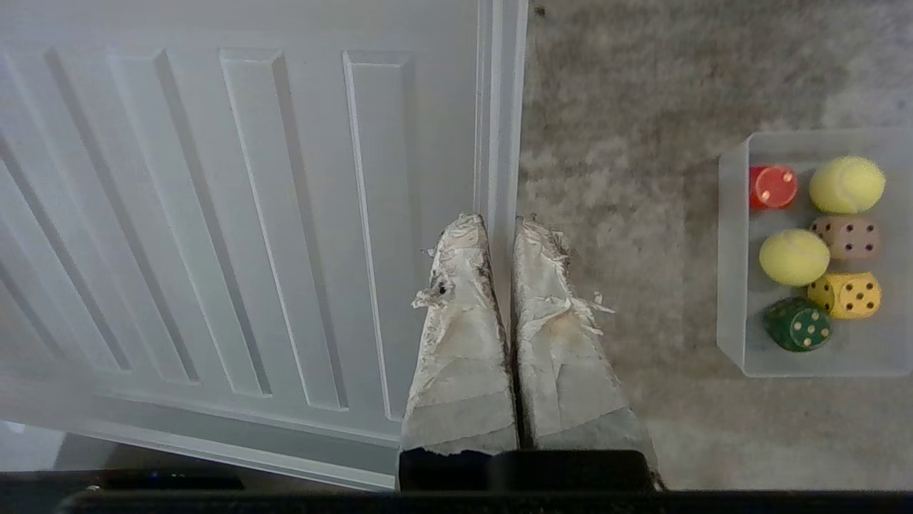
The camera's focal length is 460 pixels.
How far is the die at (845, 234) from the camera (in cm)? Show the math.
Physical span ≈ 4.8 cm
Edge pixels: (845, 216), (845, 259)
Span in the image = 259 - 216 = 43 px
Depth = focal length × physical span / span in the image = 460 × 4.8 / 43 = 51.3 cm
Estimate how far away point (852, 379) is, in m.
0.574
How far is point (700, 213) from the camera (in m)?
0.567
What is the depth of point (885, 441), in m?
0.578
